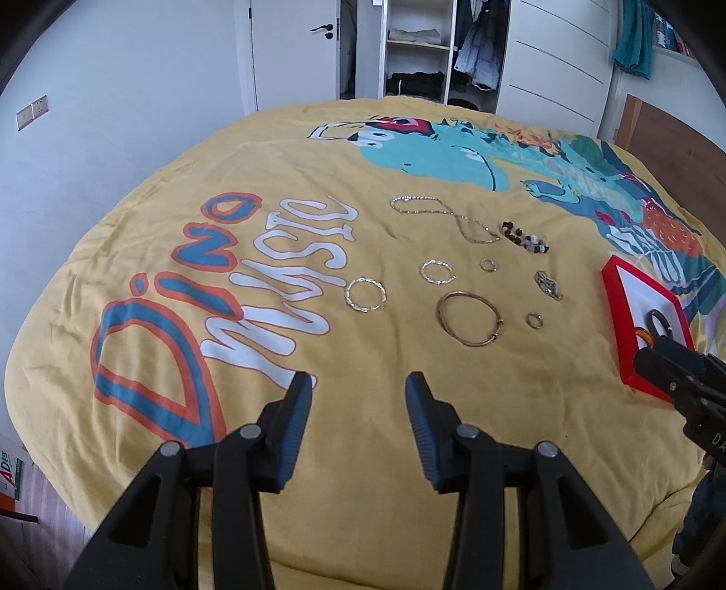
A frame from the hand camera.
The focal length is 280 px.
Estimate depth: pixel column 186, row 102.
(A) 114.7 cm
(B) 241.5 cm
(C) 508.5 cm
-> (A) 114.7 cm
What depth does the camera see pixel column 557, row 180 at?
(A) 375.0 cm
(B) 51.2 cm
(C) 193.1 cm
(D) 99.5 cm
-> (B) 51.2 cm
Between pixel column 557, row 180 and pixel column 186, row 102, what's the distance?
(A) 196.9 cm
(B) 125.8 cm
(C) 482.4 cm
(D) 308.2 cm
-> (A) 196.9 cm
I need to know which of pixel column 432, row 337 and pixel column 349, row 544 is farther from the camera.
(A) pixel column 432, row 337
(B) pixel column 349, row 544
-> (A) pixel column 432, row 337
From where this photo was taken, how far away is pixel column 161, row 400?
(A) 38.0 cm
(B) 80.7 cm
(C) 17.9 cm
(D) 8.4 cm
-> (C) 17.9 cm
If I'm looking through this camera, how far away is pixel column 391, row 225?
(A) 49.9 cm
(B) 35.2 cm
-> (B) 35.2 cm
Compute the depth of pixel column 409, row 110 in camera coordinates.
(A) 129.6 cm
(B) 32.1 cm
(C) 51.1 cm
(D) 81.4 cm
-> (D) 81.4 cm
